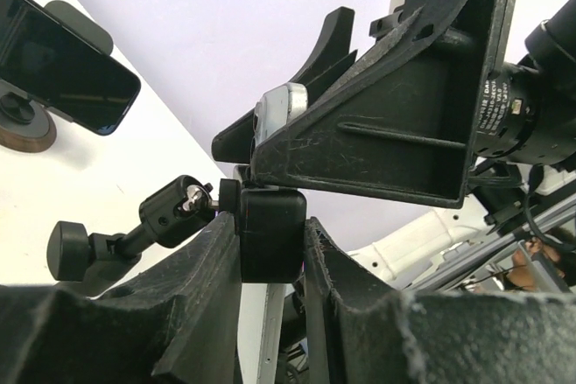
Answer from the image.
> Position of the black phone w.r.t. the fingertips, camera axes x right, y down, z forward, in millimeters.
(-232, -136, 171)
